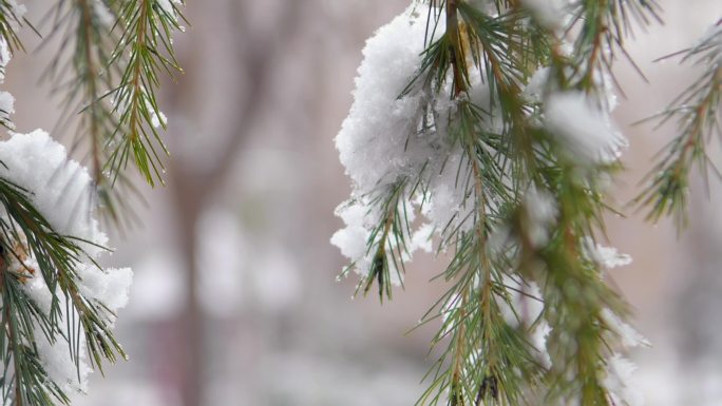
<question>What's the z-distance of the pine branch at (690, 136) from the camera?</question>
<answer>47.3 centimeters</answer>
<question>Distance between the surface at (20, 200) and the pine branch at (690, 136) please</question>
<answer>30.2 centimeters</answer>
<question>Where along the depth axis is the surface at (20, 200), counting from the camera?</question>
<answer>46.2 centimeters</answer>
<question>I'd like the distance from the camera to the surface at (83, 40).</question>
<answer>47.1 centimeters</answer>
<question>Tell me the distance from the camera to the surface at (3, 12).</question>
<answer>46.2 centimeters</answer>
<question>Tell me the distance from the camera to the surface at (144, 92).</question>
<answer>47.9 centimeters</answer>
